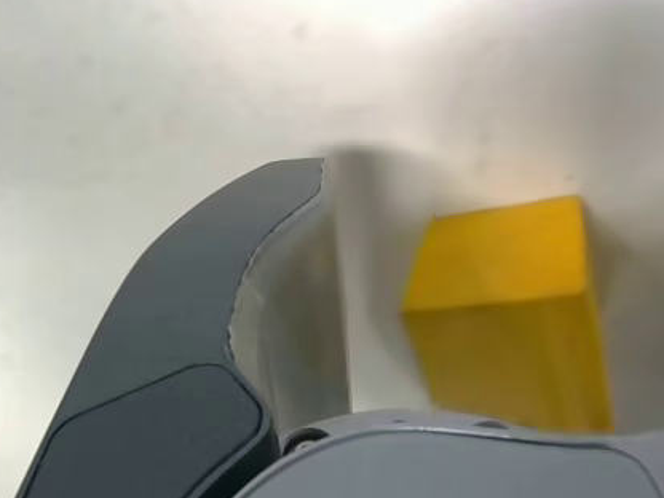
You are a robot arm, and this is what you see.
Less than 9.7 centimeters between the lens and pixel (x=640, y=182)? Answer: no
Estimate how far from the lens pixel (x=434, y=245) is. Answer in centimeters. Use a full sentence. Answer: In camera coordinates, pixel (x=434, y=245) has a depth of 15.3 centimeters.
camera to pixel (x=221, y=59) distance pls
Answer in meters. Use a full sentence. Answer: The camera sees pixel (x=221, y=59) at a depth of 0.159 meters.
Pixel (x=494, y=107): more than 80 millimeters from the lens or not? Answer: yes
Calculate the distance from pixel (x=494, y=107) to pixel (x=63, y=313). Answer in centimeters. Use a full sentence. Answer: The actual distance between pixel (x=494, y=107) and pixel (x=63, y=313) is close to 17.7 centimeters.
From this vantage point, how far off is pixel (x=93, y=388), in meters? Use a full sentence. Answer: Pixel (x=93, y=388) is at a depth of 0.075 meters.
